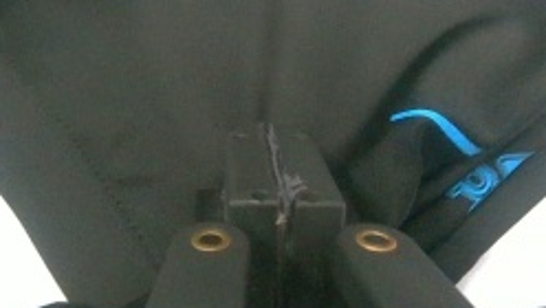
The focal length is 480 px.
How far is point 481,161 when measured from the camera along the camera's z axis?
107 mm

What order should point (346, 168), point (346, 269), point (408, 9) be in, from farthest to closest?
point (408, 9), point (346, 168), point (346, 269)

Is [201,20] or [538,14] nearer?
[538,14]

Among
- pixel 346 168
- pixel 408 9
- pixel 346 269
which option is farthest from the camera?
pixel 408 9

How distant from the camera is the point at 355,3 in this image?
14.3 cm

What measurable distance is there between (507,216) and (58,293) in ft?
0.338

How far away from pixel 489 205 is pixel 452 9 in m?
0.059

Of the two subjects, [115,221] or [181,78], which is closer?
[115,221]

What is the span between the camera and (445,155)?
110 millimetres

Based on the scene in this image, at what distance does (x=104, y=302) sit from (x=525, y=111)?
0.103m

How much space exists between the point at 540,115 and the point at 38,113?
13.8 cm

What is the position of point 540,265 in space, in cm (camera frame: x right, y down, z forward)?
(6.3, 2.6, 12.3)

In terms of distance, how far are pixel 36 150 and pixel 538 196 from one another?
0.132 metres

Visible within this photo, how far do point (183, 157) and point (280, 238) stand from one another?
5.5 cm

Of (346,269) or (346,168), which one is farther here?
(346,168)

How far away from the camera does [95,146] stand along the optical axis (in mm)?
135

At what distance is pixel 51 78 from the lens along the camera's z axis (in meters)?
0.153

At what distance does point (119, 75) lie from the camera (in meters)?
0.150

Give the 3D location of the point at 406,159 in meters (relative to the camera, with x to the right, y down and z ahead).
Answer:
(0.029, 0.001, 0.111)

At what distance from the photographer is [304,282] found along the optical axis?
8.2cm

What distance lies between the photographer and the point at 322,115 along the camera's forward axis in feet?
0.420

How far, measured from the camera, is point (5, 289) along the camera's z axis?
13.2cm

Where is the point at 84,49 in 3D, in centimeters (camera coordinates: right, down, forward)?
(-6.4, -3.6, 15.6)
